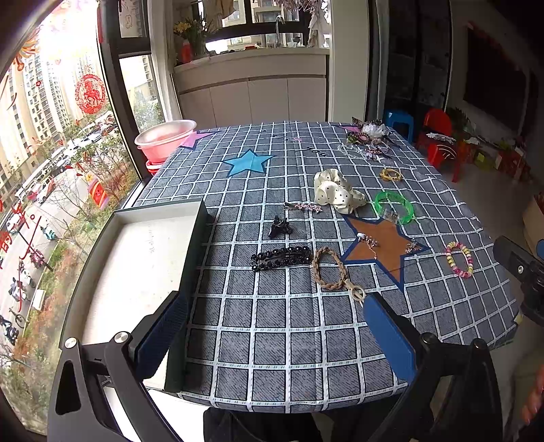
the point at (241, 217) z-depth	35.0 cm
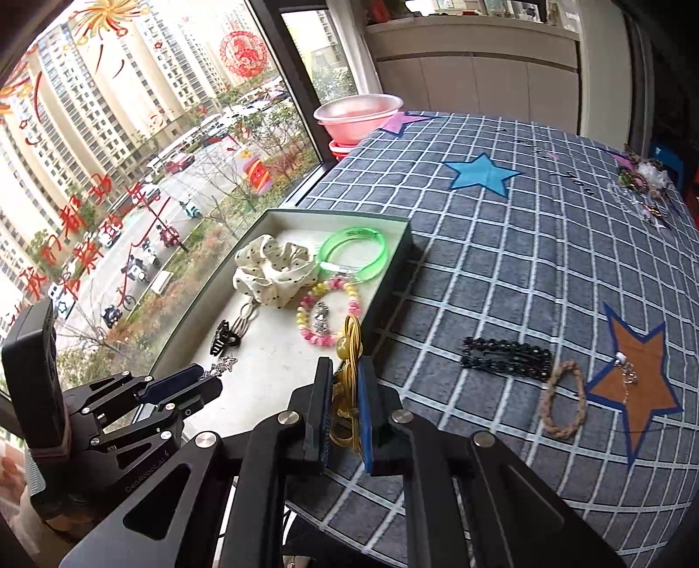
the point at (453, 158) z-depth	37.7 cm
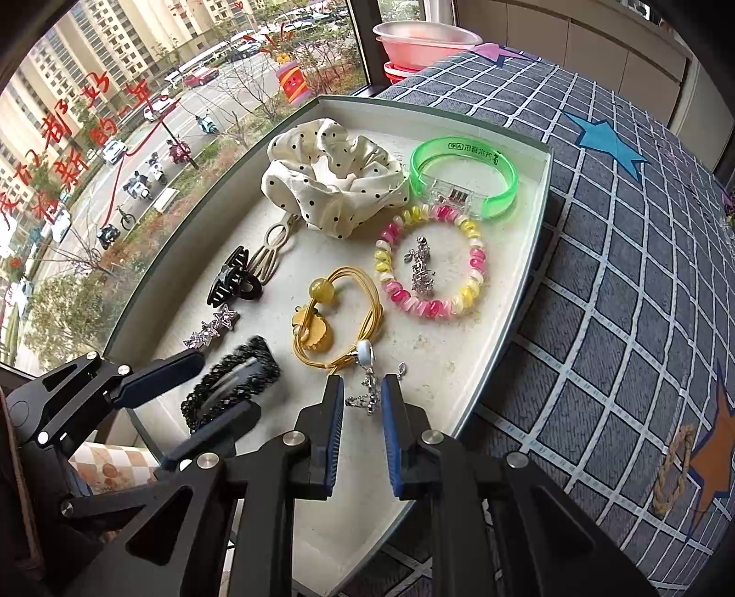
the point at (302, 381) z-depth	14.5 cm
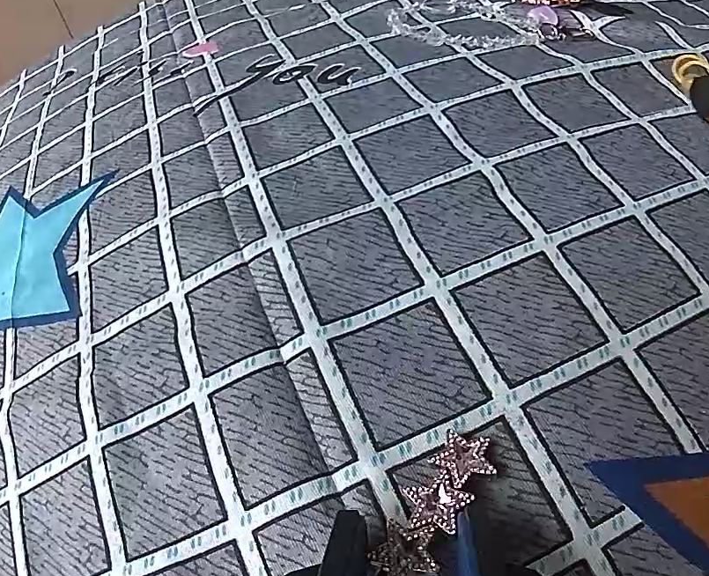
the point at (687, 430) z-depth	12.4 cm
